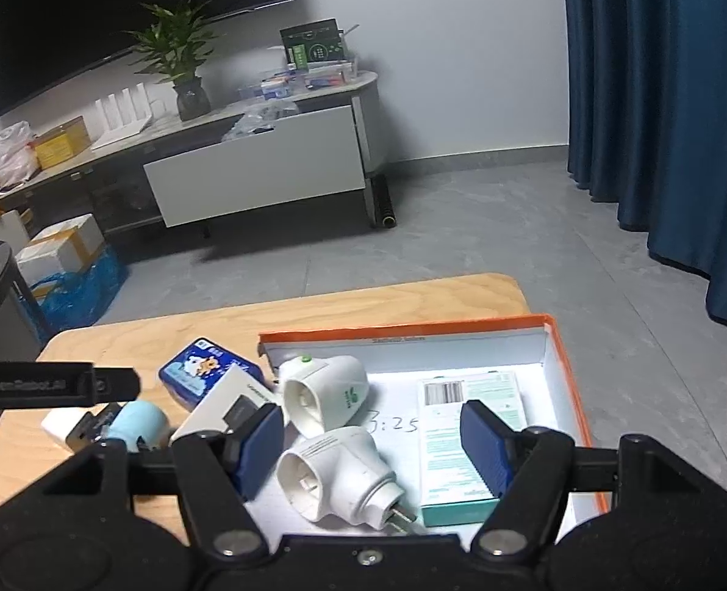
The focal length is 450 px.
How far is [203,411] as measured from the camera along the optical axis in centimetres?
28.2

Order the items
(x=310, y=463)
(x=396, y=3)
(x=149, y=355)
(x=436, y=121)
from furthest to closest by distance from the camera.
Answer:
(x=436, y=121) > (x=396, y=3) > (x=149, y=355) > (x=310, y=463)

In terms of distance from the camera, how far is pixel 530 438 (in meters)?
0.094

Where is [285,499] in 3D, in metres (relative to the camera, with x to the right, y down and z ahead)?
(-0.052, 0.134, 0.277)

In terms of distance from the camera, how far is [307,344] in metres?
0.344

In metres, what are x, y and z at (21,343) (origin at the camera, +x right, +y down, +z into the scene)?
(-0.648, 0.087, 0.681)

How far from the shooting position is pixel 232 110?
4.013ft

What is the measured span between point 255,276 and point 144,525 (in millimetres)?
1253

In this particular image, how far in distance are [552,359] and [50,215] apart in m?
1.621

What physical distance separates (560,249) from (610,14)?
2.315ft

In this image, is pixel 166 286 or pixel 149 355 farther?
pixel 166 286

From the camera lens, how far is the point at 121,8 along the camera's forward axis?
115.3cm

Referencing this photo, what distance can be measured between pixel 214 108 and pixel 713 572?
1531mm

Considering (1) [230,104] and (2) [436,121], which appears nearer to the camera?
(1) [230,104]

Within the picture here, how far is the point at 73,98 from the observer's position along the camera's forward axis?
136.3 centimetres

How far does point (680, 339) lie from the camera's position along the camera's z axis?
0.802m

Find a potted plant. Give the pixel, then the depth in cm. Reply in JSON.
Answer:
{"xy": [179, 51], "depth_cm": 113.6}

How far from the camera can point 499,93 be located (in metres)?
1.449
